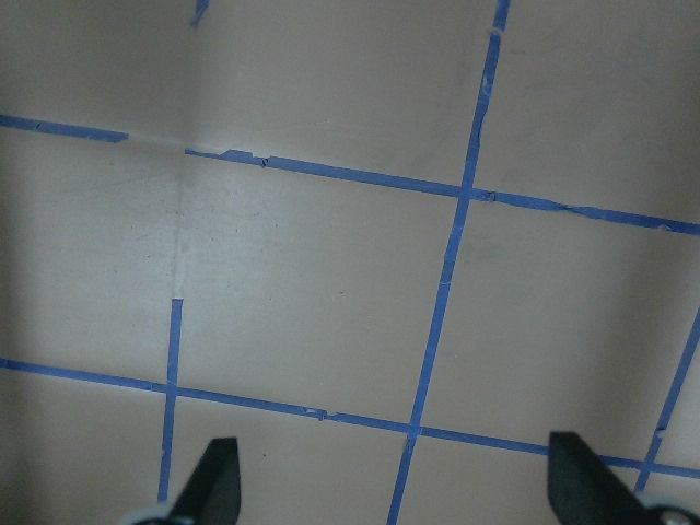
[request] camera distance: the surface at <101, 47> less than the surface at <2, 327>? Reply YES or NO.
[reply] YES
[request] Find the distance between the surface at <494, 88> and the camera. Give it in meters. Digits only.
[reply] 0.43
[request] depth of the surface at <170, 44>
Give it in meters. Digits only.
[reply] 0.43
